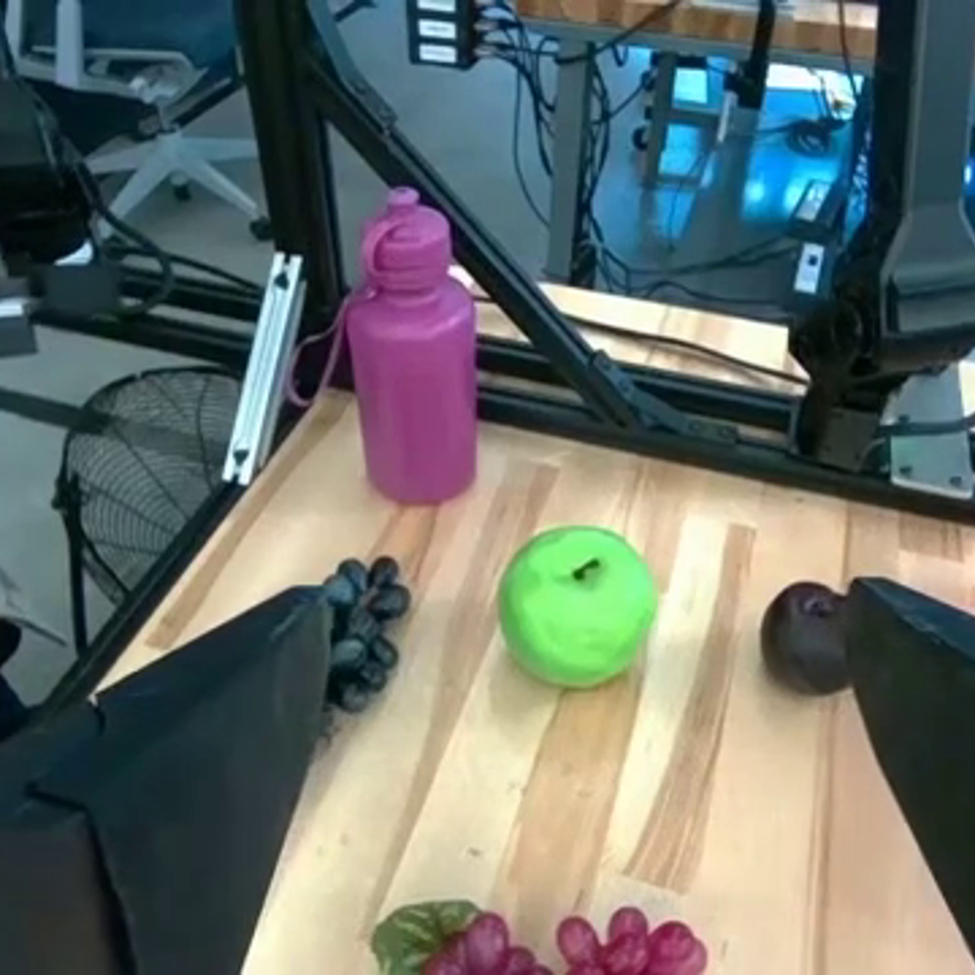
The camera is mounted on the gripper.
Is the green apple found to the left or right of the green leaf in this wrist-cam image? -> right
On screen, must the green leaf move down or up to reach the green apple? -> up
Hey, quick question: would the green apple be narrow enough for the gripper if the fingers open to 13 cm? -> Yes
